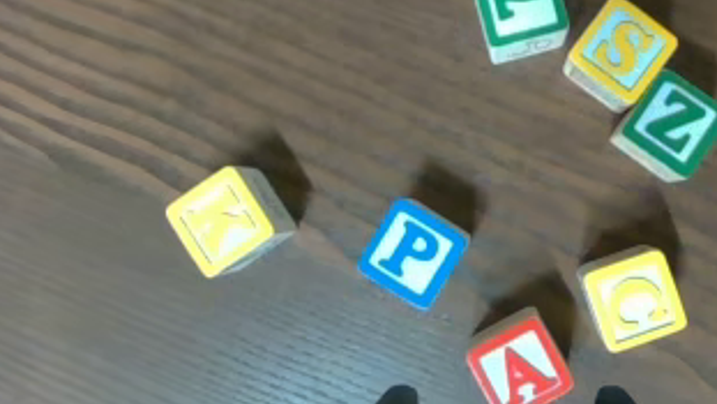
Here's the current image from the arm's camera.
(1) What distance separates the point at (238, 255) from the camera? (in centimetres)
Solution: Depth: 28.3 centimetres.
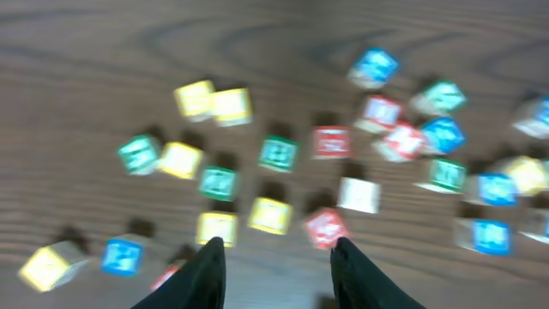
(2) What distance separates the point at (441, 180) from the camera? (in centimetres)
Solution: Depth: 28.2 centimetres.
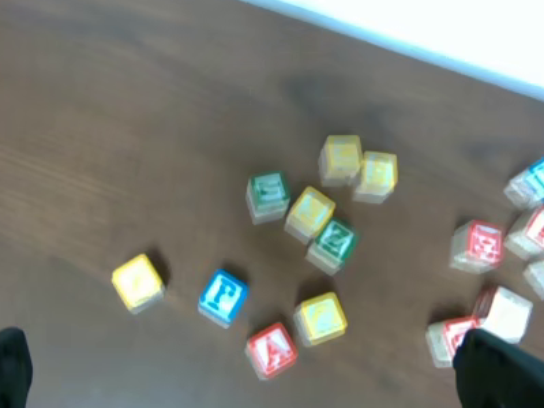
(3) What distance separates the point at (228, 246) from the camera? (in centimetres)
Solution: Depth: 39.8 centimetres.
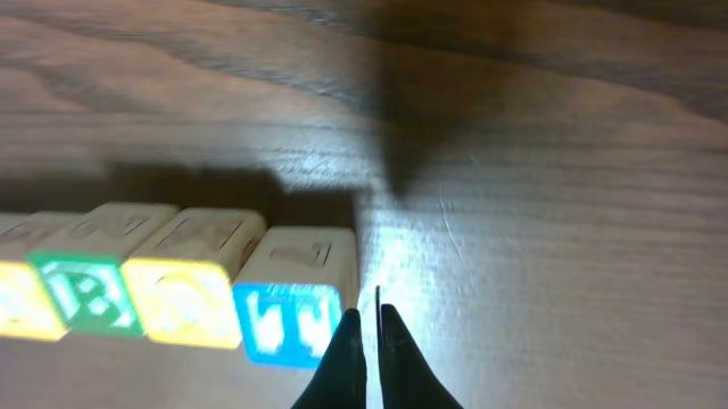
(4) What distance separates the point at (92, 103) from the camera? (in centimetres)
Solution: Depth: 11.3 centimetres.
